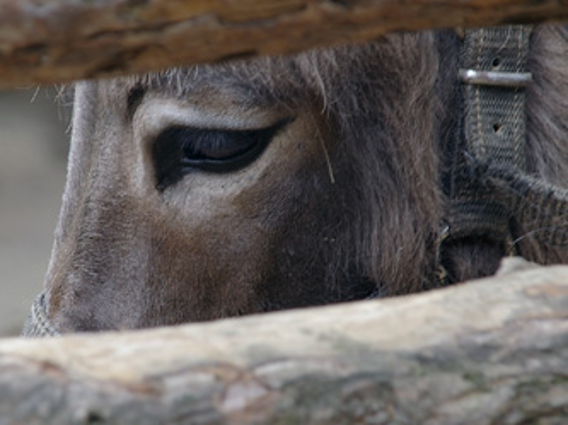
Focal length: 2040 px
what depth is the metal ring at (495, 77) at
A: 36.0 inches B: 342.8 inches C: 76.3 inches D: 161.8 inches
A
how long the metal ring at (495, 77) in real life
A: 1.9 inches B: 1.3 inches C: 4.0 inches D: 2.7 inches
B
